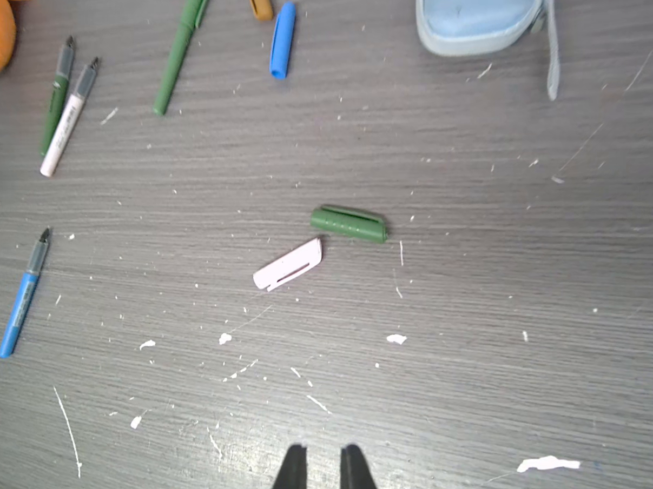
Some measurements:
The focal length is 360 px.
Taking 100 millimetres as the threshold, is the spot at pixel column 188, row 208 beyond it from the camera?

yes

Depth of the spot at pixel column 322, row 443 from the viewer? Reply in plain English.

Approximately 257 millimetres.

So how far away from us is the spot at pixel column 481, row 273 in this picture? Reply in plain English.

About 245 millimetres from the camera.

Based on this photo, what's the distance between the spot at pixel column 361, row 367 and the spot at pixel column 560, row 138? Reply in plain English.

Just about 199 millimetres.

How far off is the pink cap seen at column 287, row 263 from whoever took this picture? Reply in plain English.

276 millimetres or so.

